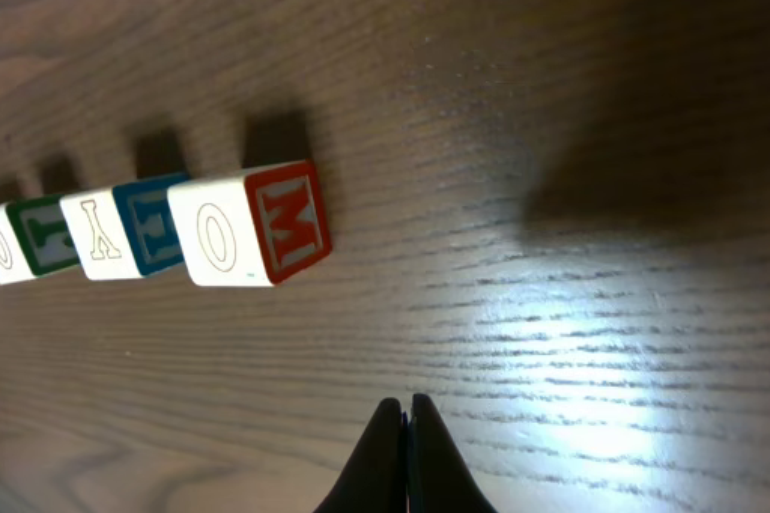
Operator: Edge to edge, how wide is the block at column 248, row 214?
Robot: Best guess: 41 mm.
